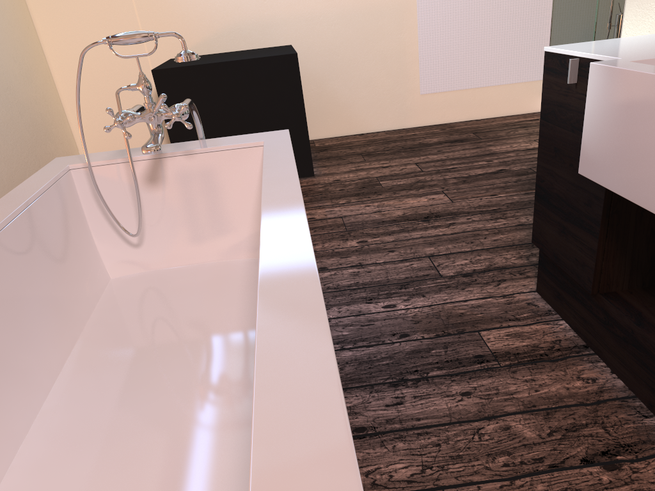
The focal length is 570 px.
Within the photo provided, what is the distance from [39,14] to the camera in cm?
416

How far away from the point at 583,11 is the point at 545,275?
298 centimetres

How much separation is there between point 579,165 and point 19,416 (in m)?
1.44

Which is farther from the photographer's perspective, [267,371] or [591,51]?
[591,51]

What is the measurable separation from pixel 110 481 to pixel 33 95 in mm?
3689

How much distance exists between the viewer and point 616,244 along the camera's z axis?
61.7 inches

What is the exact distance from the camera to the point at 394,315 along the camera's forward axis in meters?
2.05

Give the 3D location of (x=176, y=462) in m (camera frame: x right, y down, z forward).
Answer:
(-0.29, 0.37, 1.09)

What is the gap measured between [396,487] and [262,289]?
0.74 metres

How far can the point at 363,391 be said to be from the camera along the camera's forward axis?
169cm

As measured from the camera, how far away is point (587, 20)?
4.02m

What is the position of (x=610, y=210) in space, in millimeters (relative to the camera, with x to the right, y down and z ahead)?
(756, -155, 1514)

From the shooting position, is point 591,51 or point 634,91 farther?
point 591,51

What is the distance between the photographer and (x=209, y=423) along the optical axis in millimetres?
1176

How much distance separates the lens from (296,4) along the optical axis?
431cm

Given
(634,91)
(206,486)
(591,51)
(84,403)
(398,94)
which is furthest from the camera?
(398,94)

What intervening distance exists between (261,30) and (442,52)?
4.75 ft

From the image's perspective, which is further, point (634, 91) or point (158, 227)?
point (158, 227)

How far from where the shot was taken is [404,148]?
4.21 meters

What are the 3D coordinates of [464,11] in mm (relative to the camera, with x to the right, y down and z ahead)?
(1076, -2011, 4445)

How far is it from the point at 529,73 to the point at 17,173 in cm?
393

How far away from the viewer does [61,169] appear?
175 cm

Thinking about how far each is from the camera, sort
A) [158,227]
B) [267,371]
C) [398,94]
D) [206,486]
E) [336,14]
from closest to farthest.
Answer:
1. [267,371]
2. [206,486]
3. [158,227]
4. [336,14]
5. [398,94]
